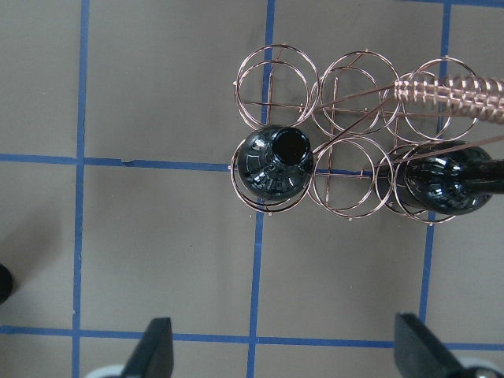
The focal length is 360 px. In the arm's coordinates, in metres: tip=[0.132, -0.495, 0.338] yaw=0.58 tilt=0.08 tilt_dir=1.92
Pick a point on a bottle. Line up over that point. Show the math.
Bottle: at (276, 157)
Going straight down, the gripper lands at: (259, 227)
Offset right in the image ≈ 0.005 m
Offset up in the image ≈ 0.079 m
Image right, in the arm's axes = (cos(yaw), sin(yaw)) = (cos(0.58), sin(0.58)) = (0.836, 0.548)
Image up, in the arm's axes = (-sin(yaw), cos(yaw)) = (-0.548, 0.836)
Move = offset right × image right + offset up × image up = 0.005 × (0.836, 0.548) + 0.079 × (-0.548, 0.836) = (-0.039, 0.069) m
New position = tip + move = (0.132, -0.495) + (-0.039, 0.069) = (0.093, -0.426) m
Length of the move = √((-0.039)² + 0.069²) = 0.079 m
Already lined up (within 0.02 m)? 0.079 ≥ 0.02, so no
